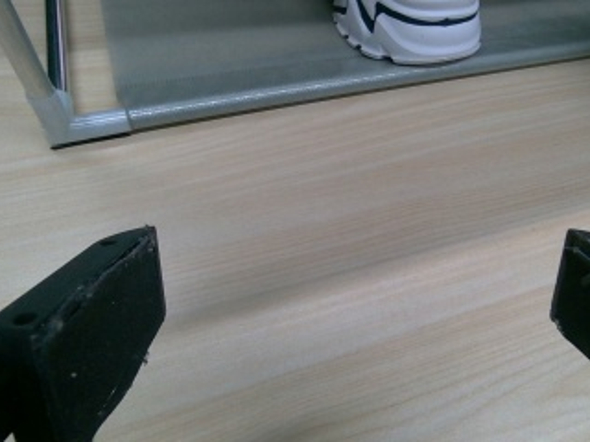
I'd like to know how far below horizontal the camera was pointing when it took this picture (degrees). approximately 58°
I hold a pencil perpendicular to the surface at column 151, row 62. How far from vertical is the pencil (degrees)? approximately 0°
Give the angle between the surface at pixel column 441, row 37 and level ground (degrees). approximately 59°
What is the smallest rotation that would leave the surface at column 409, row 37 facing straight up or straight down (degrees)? approximately 64°
